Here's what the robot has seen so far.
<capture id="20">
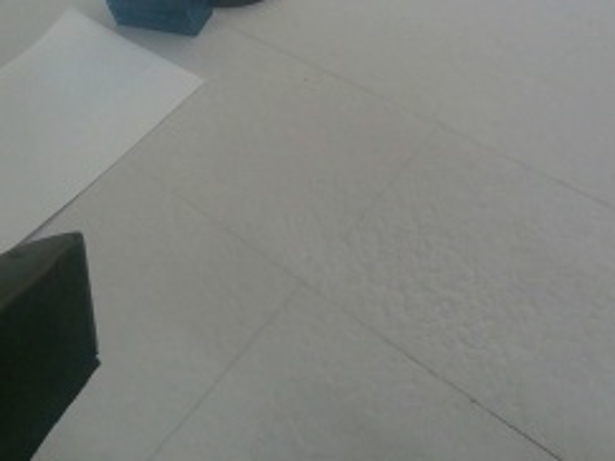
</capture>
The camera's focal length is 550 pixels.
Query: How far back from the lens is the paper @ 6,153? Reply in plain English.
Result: 25.0 cm.
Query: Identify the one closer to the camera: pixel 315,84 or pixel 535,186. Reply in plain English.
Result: The closer one is pixel 535,186.
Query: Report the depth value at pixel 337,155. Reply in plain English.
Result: The depth is 22.9 cm.
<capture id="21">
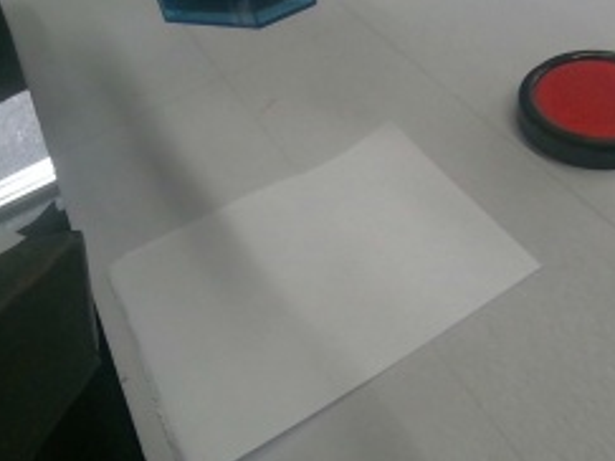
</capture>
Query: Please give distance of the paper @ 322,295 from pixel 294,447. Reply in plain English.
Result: About 5.9 cm, straight-line.
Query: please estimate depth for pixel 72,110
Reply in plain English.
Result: Roughly 32.1 cm.
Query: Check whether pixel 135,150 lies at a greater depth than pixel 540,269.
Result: Yep.
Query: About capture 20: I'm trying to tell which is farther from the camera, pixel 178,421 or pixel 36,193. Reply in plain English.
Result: It would be pixel 36,193.
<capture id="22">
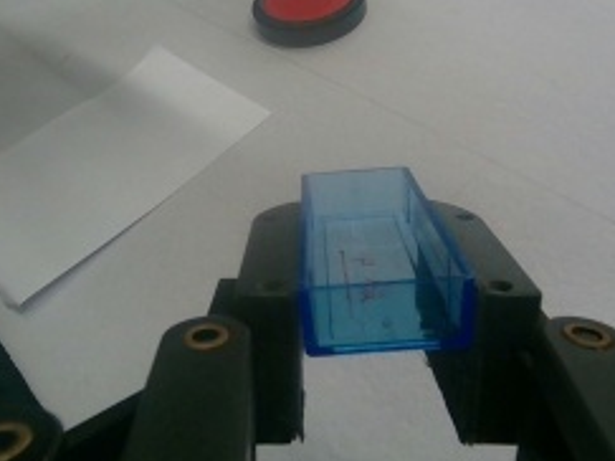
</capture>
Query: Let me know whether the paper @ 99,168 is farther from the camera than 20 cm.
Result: Yep.
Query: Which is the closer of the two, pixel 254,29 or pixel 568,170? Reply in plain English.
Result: The nearer one is pixel 568,170.
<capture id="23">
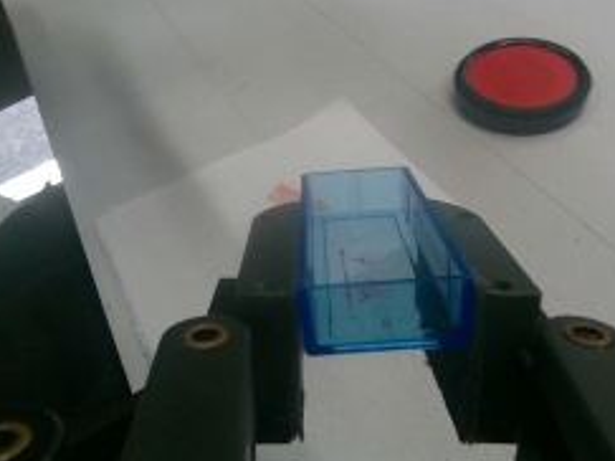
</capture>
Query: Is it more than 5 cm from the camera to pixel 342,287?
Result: Yep.
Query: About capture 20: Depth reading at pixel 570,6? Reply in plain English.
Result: Around 26.3 cm.
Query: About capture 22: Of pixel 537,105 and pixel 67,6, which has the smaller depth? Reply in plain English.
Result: That's pixel 537,105.
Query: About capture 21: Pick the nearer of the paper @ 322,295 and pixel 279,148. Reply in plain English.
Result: The paper @ 322,295 is nearer the lens.
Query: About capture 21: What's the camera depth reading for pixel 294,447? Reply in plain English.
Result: About 18.8 cm from the camera.
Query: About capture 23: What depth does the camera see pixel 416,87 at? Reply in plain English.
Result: I'd say 31.2 cm.
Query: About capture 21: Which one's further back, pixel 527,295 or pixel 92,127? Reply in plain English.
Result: Pixel 92,127, I'd say.
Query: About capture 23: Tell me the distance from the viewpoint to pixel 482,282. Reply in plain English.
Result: Roughly 7.6 cm.
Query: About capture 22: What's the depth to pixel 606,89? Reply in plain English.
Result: I'd say 25.5 cm.
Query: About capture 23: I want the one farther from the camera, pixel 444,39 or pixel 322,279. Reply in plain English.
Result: pixel 444,39
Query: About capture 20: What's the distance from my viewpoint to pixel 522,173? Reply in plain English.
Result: The depth is 21.5 cm.
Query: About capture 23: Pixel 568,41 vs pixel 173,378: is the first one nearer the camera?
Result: Nope.
